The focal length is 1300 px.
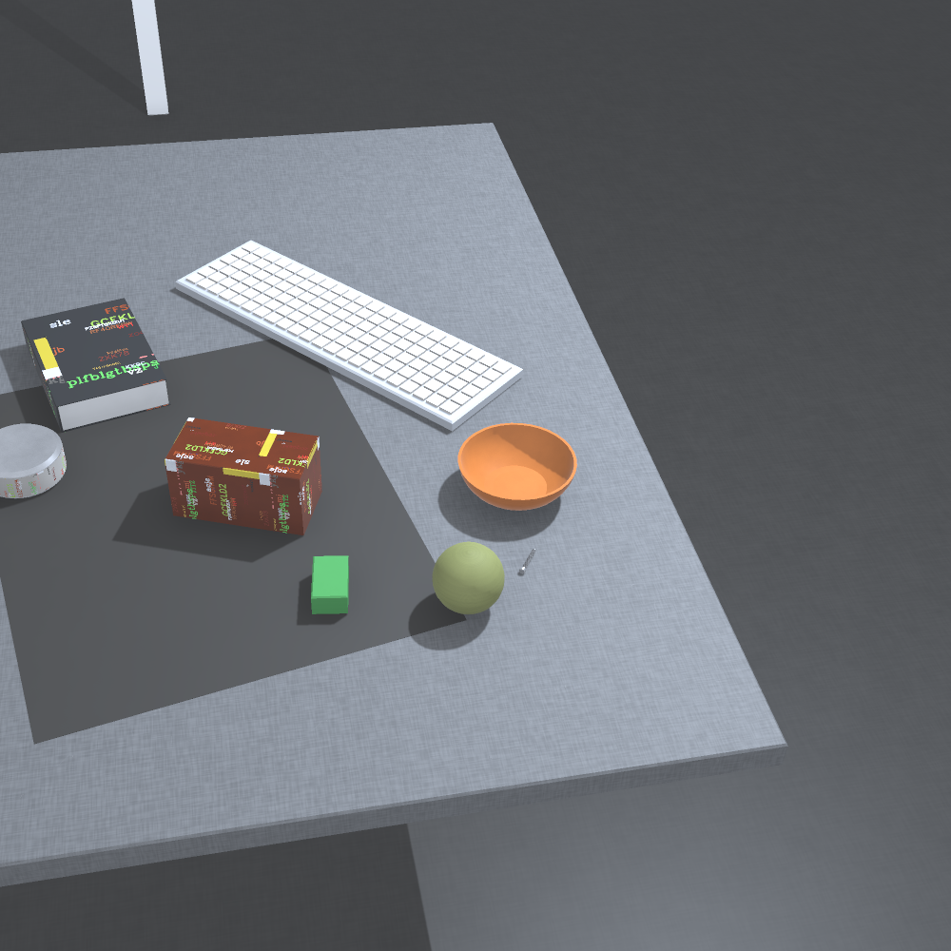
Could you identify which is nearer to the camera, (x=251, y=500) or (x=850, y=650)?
(x=251, y=500)

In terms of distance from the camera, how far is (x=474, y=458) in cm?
135.0

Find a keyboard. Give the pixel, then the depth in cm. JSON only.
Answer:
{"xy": [353, 333], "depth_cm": 151.8}

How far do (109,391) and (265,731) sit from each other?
0.472 meters

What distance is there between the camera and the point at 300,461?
125.3 cm

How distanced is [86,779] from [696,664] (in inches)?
21.03

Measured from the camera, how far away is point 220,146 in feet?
6.210

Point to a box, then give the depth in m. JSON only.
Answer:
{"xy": [244, 475], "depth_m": 1.243}

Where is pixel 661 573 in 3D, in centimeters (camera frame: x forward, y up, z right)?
(125.9, -9.5, 18.0)

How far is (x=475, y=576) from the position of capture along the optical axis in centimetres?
116.6

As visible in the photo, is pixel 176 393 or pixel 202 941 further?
pixel 202 941

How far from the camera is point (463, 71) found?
377.3 centimetres

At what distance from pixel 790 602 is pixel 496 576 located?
1.152 m

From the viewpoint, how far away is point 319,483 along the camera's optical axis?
131.3 cm

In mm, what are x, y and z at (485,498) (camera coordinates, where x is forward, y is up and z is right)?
(1291, -23, 10)

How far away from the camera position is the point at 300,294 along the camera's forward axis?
1.579 meters

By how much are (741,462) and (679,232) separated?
0.852 meters

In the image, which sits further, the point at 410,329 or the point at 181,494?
the point at 410,329

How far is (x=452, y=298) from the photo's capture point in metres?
1.612
